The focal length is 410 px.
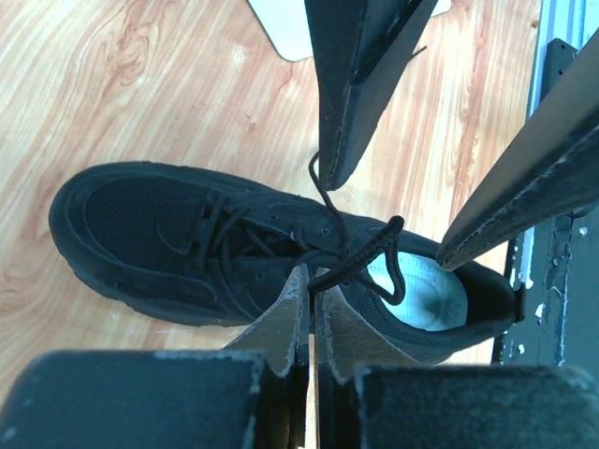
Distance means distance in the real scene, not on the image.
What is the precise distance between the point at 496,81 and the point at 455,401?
1.555 feet

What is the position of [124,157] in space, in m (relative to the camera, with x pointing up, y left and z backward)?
(0.047, 0.124, -0.292)

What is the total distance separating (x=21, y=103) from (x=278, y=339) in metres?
0.29

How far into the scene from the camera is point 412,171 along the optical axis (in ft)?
1.19

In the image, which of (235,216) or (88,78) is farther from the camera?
(88,78)

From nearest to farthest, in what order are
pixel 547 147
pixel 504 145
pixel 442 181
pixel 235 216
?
pixel 547 147 → pixel 235 216 → pixel 442 181 → pixel 504 145

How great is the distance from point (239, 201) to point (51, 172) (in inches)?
5.53

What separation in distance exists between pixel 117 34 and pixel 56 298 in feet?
0.66

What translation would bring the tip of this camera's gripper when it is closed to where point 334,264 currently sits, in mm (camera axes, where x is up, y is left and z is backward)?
(-2, -13, -60)

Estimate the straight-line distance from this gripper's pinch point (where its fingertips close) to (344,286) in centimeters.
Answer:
6.3

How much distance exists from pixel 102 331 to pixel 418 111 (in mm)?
322

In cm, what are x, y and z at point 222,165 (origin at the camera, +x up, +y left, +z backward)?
(4.5, 5.9, -31.2)

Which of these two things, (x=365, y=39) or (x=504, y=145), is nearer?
(x=365, y=39)

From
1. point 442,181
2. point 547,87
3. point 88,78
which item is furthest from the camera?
point 547,87

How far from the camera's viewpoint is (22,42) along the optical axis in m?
0.29

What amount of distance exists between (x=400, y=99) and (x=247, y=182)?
19.7 centimetres

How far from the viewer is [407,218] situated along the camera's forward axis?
35.0 centimetres

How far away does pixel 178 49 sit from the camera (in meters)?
0.33

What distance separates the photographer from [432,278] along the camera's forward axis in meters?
0.26

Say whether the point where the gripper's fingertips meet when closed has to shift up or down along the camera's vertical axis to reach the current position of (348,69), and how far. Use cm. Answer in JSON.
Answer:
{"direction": "up", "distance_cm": 4.9}

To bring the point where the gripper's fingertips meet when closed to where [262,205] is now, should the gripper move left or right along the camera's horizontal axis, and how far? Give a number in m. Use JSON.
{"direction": "left", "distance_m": 0.026}

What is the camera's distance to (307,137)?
0.34 meters

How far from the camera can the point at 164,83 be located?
31.4 centimetres

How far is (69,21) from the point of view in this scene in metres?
0.30

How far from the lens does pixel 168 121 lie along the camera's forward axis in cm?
30.8

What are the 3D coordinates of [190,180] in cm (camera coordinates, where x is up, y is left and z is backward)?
(2.6, 6.4, -24.2)

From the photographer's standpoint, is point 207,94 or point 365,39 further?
point 207,94
